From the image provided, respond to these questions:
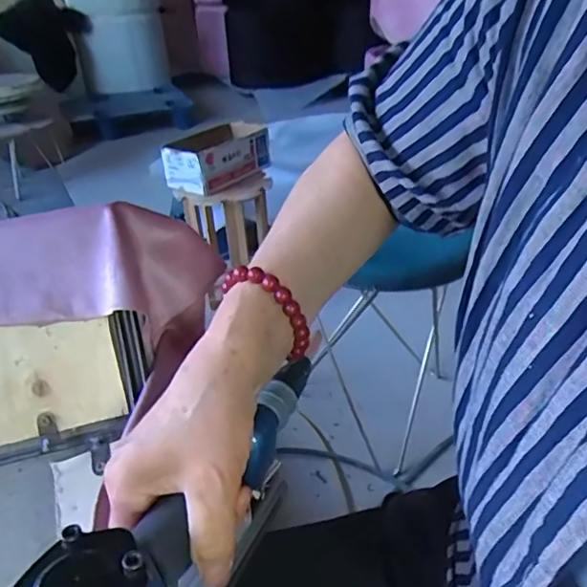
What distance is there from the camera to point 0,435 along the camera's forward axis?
35.4cm

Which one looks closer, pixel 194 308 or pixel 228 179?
pixel 194 308

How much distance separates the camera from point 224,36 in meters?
2.385

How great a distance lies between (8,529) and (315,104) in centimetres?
272.6

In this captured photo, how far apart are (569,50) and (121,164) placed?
83.53 inches

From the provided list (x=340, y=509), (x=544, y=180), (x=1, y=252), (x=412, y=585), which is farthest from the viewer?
(x=340, y=509)

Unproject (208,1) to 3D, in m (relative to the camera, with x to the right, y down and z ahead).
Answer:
(-0.334, -1.153, 2.123)

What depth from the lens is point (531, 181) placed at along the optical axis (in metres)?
0.208

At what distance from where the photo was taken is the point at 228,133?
1313 mm

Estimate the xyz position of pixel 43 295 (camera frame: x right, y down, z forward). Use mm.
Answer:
(-164, 2, 353)

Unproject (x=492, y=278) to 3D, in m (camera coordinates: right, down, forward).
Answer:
(0.085, -0.006, 0.230)

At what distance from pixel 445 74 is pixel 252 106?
2.534m

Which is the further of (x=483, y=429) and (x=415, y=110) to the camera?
(x=415, y=110)

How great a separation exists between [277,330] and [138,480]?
0.108 metres

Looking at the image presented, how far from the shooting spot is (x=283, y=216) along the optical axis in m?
0.355

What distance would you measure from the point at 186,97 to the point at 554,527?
2.564 metres

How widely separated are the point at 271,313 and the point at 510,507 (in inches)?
6.26

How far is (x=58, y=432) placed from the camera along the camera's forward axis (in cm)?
36.1

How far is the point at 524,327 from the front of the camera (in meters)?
0.198

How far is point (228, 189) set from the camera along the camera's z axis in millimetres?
1271

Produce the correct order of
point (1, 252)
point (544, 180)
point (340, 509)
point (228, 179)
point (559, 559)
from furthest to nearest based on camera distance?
point (228, 179) → point (340, 509) → point (1, 252) → point (544, 180) → point (559, 559)

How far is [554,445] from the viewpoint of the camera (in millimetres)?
178

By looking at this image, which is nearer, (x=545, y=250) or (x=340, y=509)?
(x=545, y=250)
